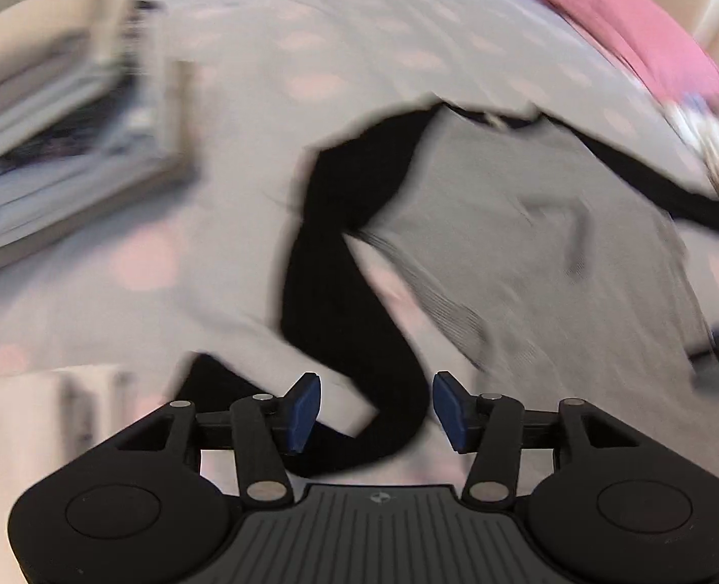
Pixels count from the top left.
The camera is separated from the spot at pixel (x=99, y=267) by 26.3 cm.
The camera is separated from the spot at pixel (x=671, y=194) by 39.7 cm.
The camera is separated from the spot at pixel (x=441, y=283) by 28.5 cm.
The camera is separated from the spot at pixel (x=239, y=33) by 49.1 cm.
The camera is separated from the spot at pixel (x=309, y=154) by 34.2 cm.
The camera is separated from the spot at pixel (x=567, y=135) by 42.1 cm.
